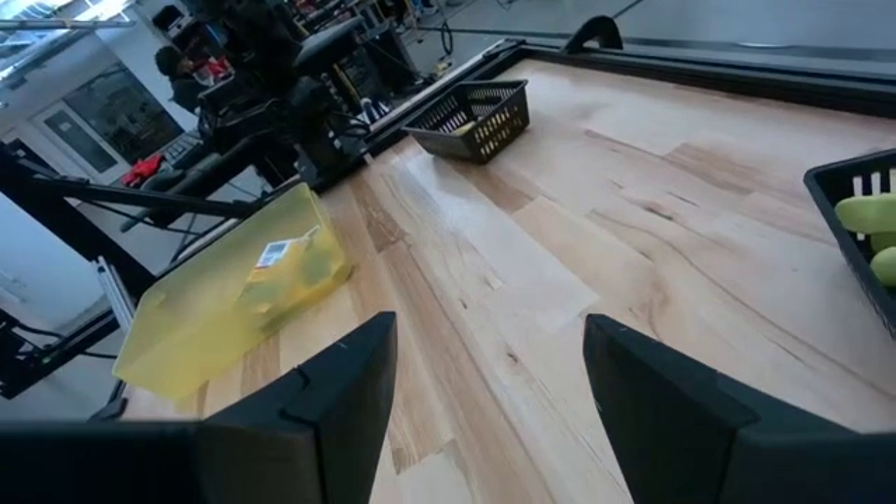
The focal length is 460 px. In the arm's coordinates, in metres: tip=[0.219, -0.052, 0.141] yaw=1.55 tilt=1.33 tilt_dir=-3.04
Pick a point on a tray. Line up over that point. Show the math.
Tray: at (231, 300)
Spot straight below the gripper: below the image
Offset right in the image ≈ -0.309 m
Offset up in the image ≈ 0.265 m
Image right, in the arm's axes = (cos(yaw), sin(yaw)) = (cos(1.55), sin(1.55)) = (0.021, 1.000)
Image up, in the arm's axes = (-sin(yaw), cos(yaw)) = (-1.000, 0.021)
Move = offset right × image right + offset up × image up = -0.309 × (0.021, 1.000) + 0.265 × (-1.000, 0.021) = (-0.271, -0.303) m
Goal = tip + move = (0.219, -0.052) + (-0.271, -0.303) = (-0.052, -0.355) m
Distance to move = √((-0.271)² + (-0.303)²) = 0.407 m
Lined up before the move (within 0.02 m)? 0.407 ≥ 0.02, so no
